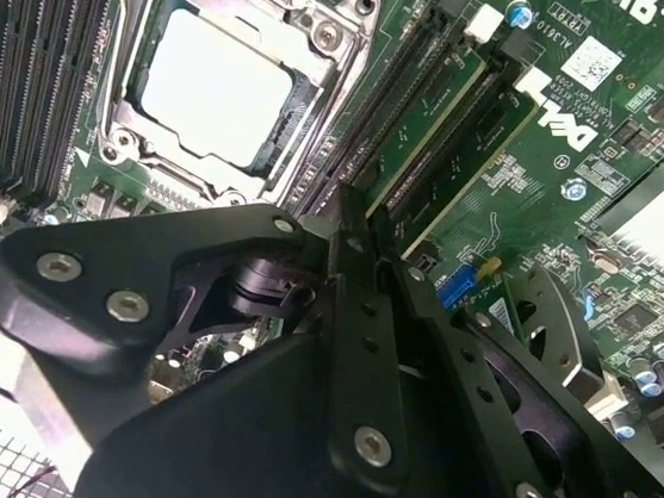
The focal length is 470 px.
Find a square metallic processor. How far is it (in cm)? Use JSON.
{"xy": [211, 88], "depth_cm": 15.4}
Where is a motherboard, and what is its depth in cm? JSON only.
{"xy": [508, 100], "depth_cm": 13.5}
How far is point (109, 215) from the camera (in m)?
0.197
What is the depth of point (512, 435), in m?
0.079
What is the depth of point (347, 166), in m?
0.169
